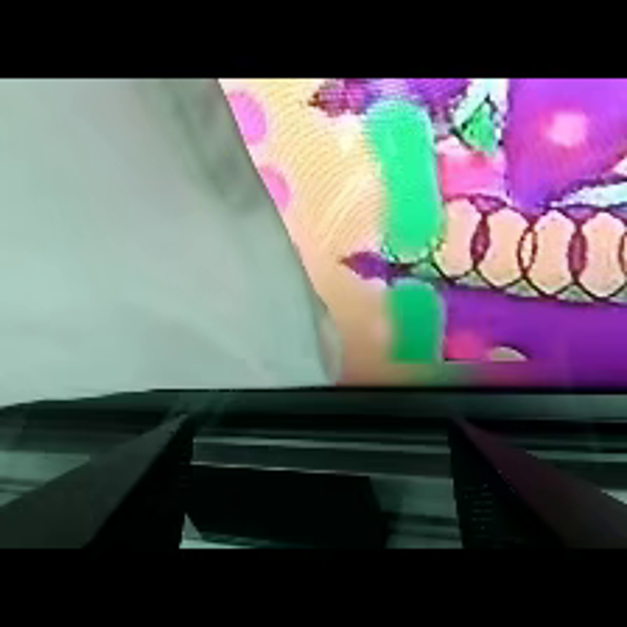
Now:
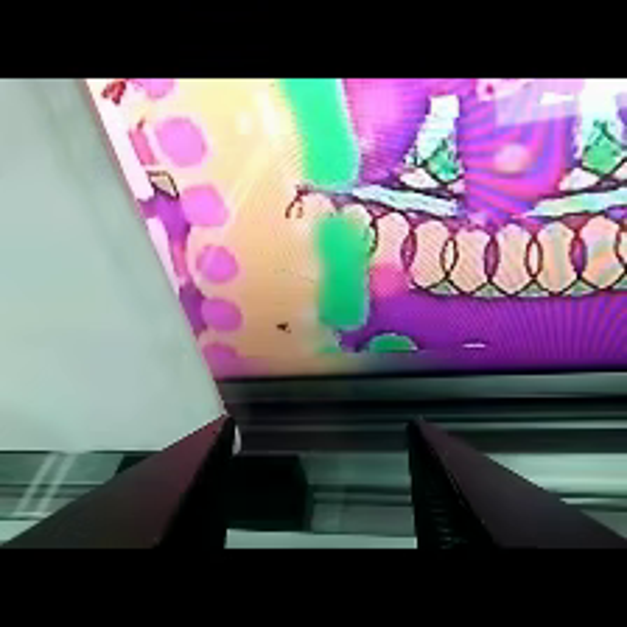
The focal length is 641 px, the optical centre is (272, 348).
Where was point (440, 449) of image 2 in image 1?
on the gripper
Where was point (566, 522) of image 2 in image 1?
on the gripper
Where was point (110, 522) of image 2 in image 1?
on the gripper
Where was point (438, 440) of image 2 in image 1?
on the gripper
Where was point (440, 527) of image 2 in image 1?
on the gripper
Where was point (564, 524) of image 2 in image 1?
on the gripper
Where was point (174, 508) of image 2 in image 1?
on the gripper
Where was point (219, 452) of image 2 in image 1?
on the gripper
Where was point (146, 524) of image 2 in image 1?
on the gripper
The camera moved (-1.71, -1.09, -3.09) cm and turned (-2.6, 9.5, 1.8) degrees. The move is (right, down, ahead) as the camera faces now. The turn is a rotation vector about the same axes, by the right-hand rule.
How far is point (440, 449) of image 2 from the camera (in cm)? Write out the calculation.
Same point in image 1: it moves with the camera, so can't triangulate
Depth: about 14.1 cm
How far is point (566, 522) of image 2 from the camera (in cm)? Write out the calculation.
Same point in image 1: it moves with the camera, so can't triangulate
Depth: about 10.5 cm
